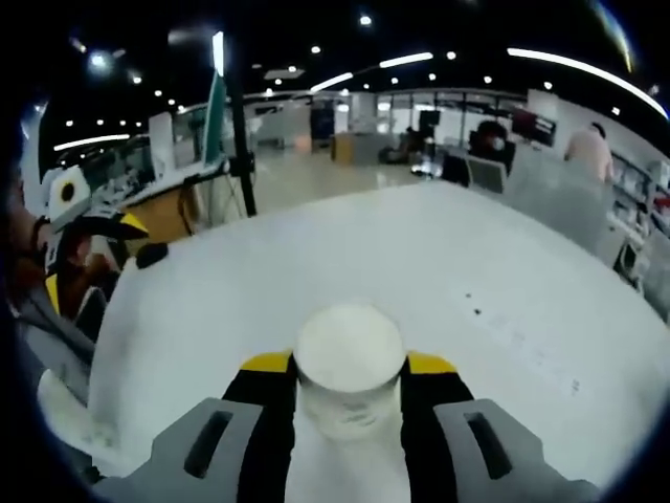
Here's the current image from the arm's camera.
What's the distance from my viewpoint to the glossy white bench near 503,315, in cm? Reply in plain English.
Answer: It's about 24.9 centimeters away.
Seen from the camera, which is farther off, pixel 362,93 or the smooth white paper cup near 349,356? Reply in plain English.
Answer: Pixel 362,93 is deeper.
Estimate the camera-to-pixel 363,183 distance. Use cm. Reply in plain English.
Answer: Approximately 356.4 centimeters.
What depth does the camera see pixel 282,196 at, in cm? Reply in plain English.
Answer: Estimated at 316.8 centimeters.
